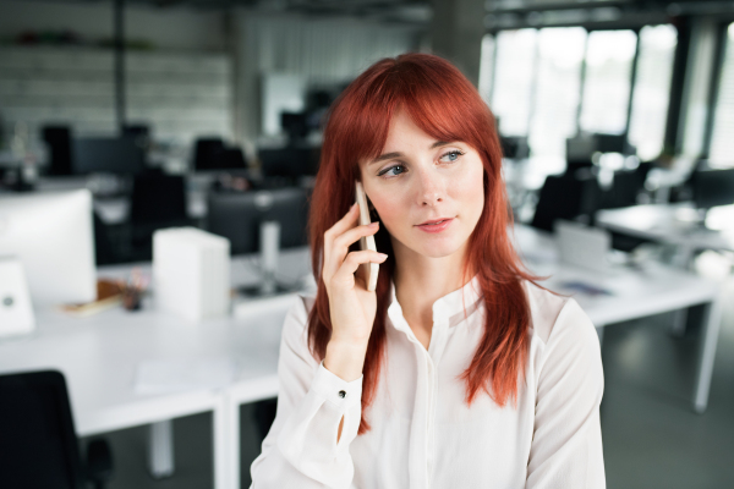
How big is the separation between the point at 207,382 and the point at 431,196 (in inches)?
41.1

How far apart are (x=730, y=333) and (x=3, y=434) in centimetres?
489

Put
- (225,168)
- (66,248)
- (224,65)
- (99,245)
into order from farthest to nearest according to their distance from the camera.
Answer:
(224,65) > (225,168) > (99,245) > (66,248)

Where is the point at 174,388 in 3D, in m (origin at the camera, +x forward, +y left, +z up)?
(1.81, 0.57, -0.42)

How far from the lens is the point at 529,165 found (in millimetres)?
8289

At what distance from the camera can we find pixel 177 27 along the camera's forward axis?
11.6m

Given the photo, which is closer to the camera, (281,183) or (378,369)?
(378,369)

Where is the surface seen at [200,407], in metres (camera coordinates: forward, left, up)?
(1.82, 0.49, -0.48)

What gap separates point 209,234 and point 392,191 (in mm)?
1687

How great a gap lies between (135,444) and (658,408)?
280 cm

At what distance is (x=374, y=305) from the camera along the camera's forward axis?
1295 mm

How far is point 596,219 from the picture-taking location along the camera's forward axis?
497cm

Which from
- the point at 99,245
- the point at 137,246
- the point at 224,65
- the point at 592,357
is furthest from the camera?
the point at 224,65

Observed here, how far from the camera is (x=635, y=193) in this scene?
19.5 ft

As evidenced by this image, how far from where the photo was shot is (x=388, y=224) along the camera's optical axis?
1257 millimetres

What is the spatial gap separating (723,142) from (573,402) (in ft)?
30.2

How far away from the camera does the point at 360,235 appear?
1.24 m

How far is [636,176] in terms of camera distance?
234 inches

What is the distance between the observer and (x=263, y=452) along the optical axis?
1327 millimetres

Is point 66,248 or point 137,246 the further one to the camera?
point 137,246

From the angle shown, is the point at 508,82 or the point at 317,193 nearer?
the point at 317,193

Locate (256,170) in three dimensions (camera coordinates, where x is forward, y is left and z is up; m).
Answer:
(6.79, 1.22, 0.82)

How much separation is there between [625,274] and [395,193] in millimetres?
2376
